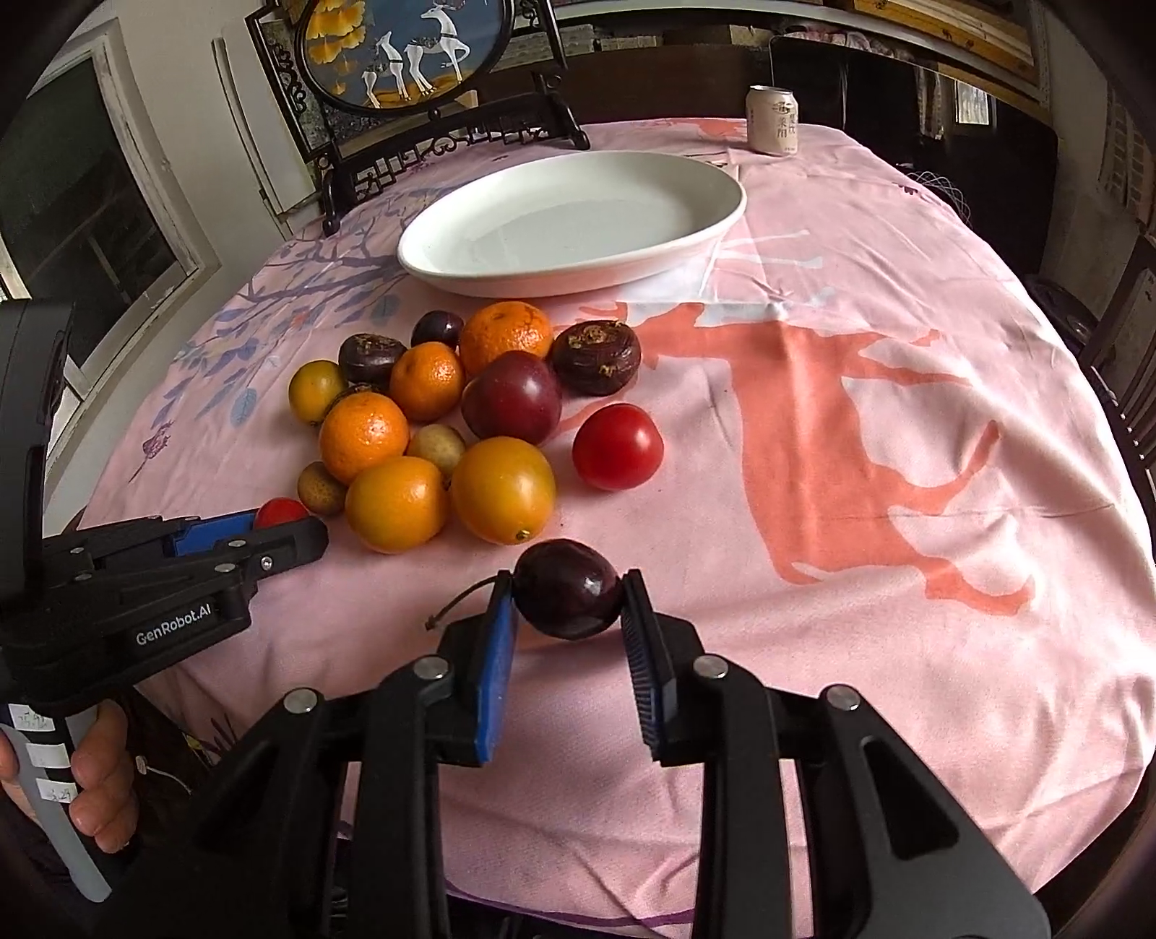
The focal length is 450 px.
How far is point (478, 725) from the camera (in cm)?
6.5
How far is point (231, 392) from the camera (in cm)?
28.0
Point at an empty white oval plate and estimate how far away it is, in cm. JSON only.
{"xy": [650, 249], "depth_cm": 20.2}
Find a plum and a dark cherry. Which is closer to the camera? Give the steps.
Plum: pixel (511, 396), depth ≈ 16.3 cm
Dark cherry: pixel (568, 589), depth ≈ 10.3 cm
Depths: 10.3 < 16.3
Closer: dark cherry
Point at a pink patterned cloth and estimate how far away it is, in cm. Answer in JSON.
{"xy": [867, 433], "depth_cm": 15.4}
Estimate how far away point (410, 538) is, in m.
0.151
